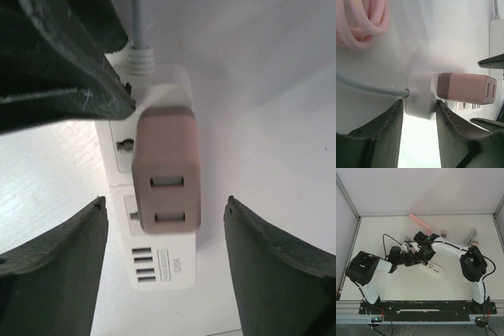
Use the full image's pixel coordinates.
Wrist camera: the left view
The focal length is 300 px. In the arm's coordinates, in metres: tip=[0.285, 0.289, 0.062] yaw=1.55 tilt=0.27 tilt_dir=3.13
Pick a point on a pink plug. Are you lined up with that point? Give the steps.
Pink plug: pixel (168, 170)
Spot straight below the gripper: (167, 148)
Error right in the image ≈ 0.001 m
Error up in the image ≈ 0.037 m (measured parallel to the ground, though from here the point appears below the landing spot)
Image right, in the arm's axes = (cos(yaw), sin(yaw)) = (cos(1.55), sin(1.55)) = (0.021, 1.000)
Image up, in the arm's axes = (-sin(yaw), cos(yaw)) = (-1.000, 0.021)
Move = error right × image right + error up × image up = 0.001 × (0.021, 1.000) + 0.037 × (-1.000, 0.021) = (-0.037, 0.002) m
Goal = tip + move = (0.285, 0.289) + (-0.037, 0.002) = (0.248, 0.291) m
Length of the move = √((-0.037)² + 0.002²) = 0.037 m
Lined up (within 0.02 m)? 0.037 ≥ 0.02, so no
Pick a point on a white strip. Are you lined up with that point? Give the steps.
White strip: pixel (165, 270)
Spot straight below the gripper: (167, 148)
Error right in the image ≈ -0.001 m
Error up in the image ≈ -0.080 m
Image right, in the arm's axes = (cos(yaw), sin(yaw)) = (cos(1.55), sin(1.55)) = (0.021, 1.000)
Image up, in the arm's axes = (-sin(yaw), cos(yaw)) = (-1.000, 0.021)
Move = error right × image right + error up × image up = -0.001 × (0.021, 1.000) + (-0.080) × (-1.000, 0.021) = (0.080, -0.003) m
Goal = tip + move = (0.285, 0.289) + (0.080, -0.003) = (0.365, 0.286) m
Length of the move = √(0.080² + (-0.003)²) = 0.080 m
Lined up (within 0.02 m)? 0.080 ≥ 0.02, so no
